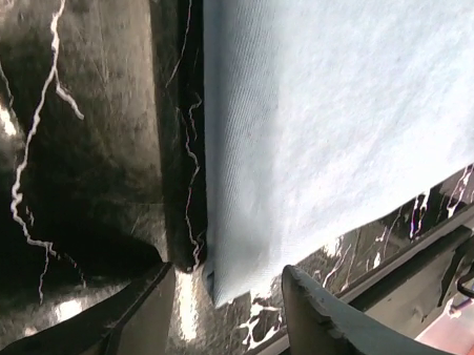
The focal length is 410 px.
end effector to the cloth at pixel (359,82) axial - 51 millimetres
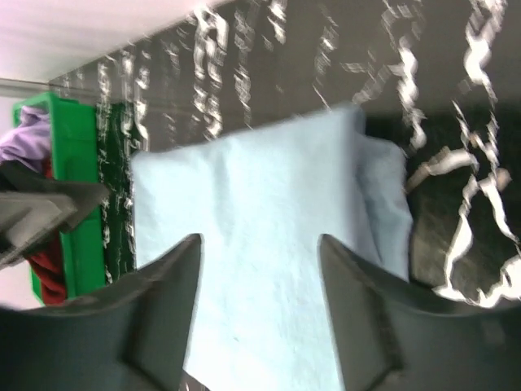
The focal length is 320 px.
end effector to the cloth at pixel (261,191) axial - 70 millimetres
